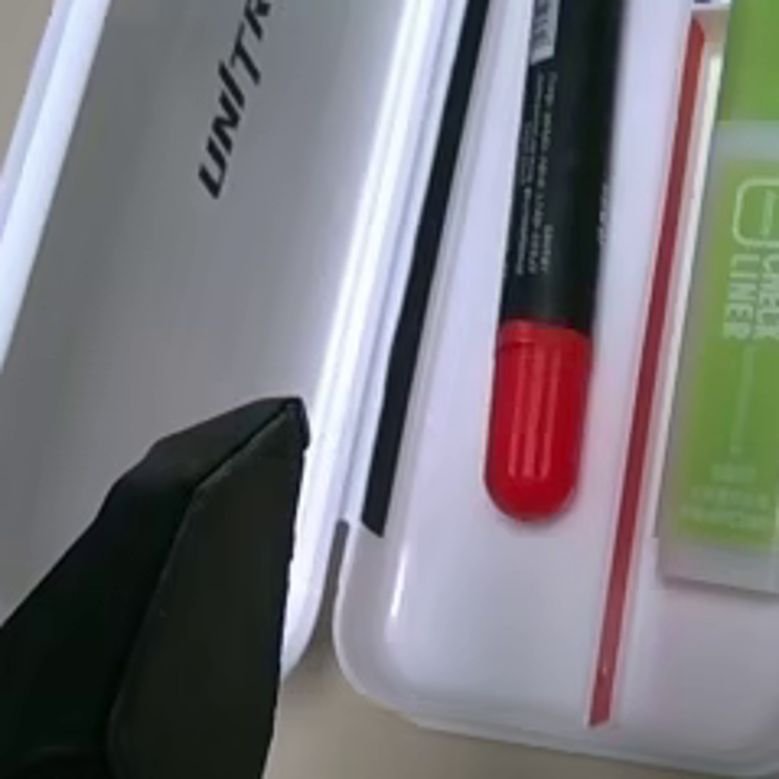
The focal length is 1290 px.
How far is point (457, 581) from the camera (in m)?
0.229
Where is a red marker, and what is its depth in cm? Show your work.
Pixel: (549, 206)
Edge pixels: (514, 207), (604, 216)
Span in pixels = √((604 − 514)² + (216 − 207)²) = 90 px
Physical span ≈ 1.7 cm
Depth = focal length × physical span ÷ span in pixels = 1290 × 1.7 ÷ 90 = 24.4 cm
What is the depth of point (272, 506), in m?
0.112
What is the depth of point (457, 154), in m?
0.257
